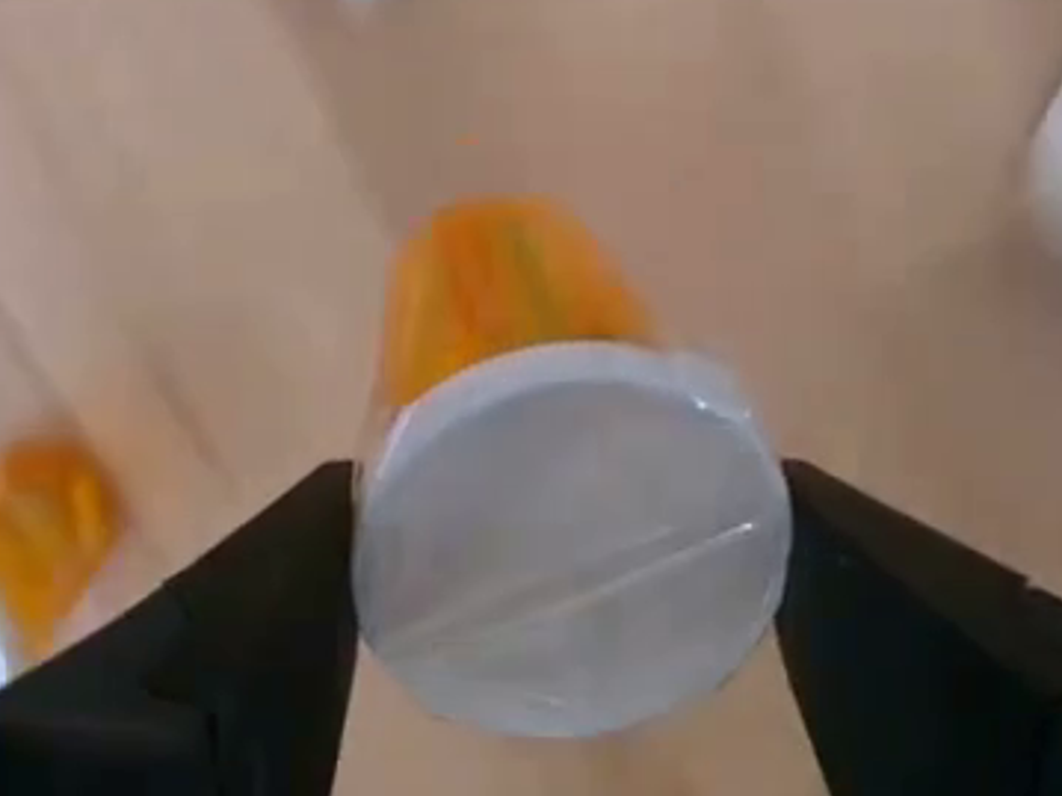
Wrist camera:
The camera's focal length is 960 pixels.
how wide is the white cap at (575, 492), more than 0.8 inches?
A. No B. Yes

B

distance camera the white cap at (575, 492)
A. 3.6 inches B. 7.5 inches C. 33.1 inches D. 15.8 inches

A

